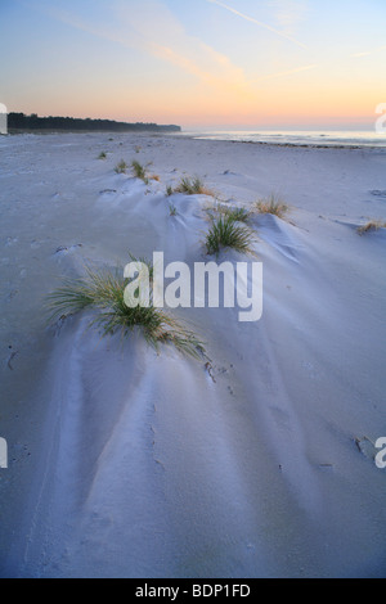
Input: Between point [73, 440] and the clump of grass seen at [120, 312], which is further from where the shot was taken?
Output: clump of grass seen at [120, 312]
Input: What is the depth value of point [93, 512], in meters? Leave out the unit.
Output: 0.882
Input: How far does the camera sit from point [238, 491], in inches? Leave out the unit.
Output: 38.7
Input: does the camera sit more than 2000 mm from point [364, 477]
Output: no
